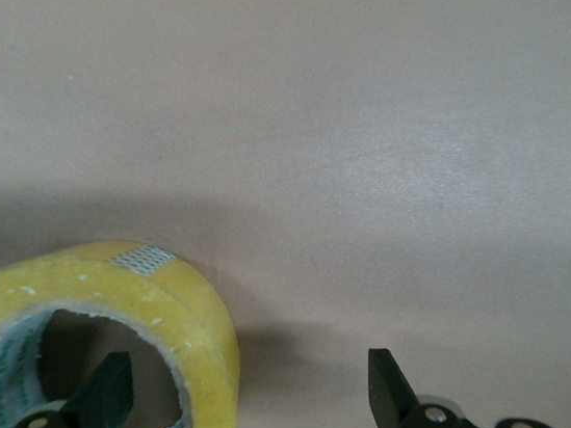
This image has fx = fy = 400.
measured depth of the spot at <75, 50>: 16.5 cm
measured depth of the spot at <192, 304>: 14.5 cm
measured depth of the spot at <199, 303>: 15.1 cm
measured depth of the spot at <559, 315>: 18.7 cm
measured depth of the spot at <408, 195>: 18.0 cm
